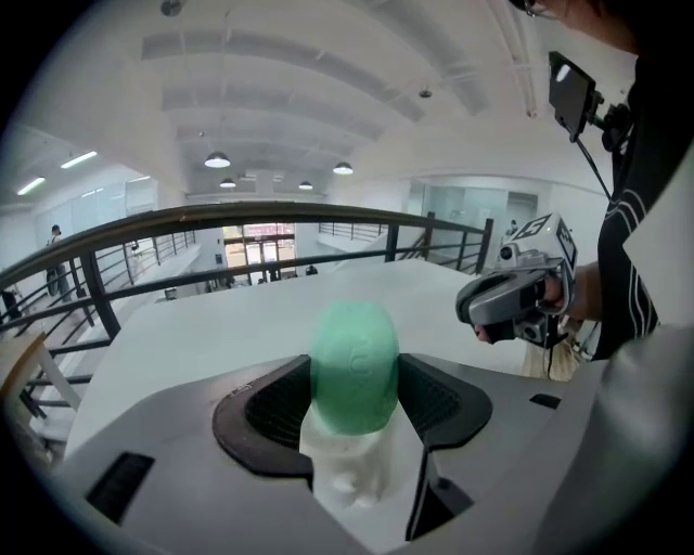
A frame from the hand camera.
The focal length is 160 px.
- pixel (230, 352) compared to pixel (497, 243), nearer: pixel (230, 352)
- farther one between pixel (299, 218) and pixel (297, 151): pixel (297, 151)
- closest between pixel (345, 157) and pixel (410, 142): pixel (410, 142)
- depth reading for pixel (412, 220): 1.10 metres
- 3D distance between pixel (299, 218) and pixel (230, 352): 0.57 metres
